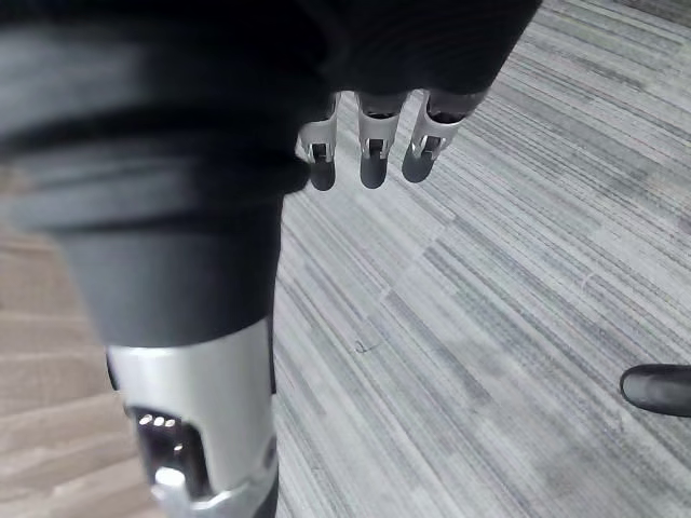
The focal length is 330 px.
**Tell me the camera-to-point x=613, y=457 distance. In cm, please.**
48.8 cm

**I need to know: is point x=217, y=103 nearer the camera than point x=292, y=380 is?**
yes

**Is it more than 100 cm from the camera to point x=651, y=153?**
no

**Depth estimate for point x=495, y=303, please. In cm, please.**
61.4 cm

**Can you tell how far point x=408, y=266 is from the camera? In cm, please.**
70.9 cm

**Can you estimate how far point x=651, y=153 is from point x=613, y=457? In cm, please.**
49.1 cm

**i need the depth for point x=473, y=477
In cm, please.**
57.0 cm

